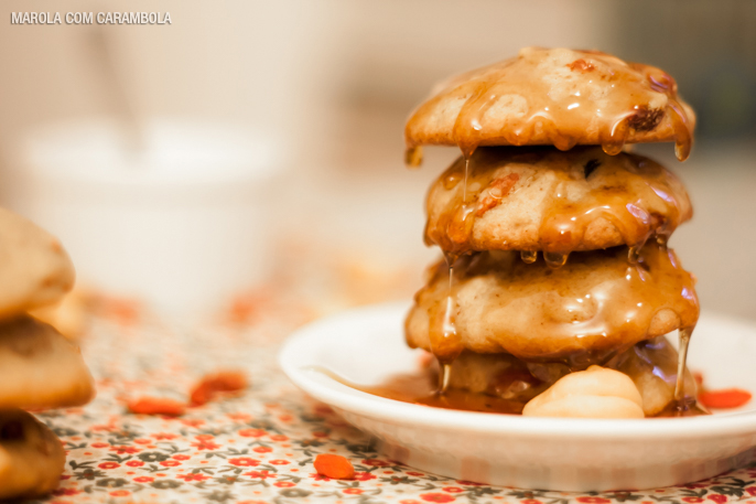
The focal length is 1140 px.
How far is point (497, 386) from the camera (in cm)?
25.0
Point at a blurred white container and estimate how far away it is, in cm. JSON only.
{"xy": [152, 207], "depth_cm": 38.8}
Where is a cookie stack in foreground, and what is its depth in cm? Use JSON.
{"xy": [558, 237], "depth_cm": 22.9}
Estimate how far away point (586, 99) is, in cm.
23.0
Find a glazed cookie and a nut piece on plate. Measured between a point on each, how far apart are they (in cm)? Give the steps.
Glazed cookie: pixel (553, 306), depth: about 23.7 cm
Nut piece on plate: pixel (589, 396), depth: about 22.3 cm
Gap across the image: about 1.8 cm
Depth gap = 23.7 - 22.3 = 1.4 cm
Straight-line distance = sqrt(gap across the image^2 + depth gap^2) = sqrt(1.8^2 + 1.4^2) = 2.3 cm
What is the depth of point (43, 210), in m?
0.388
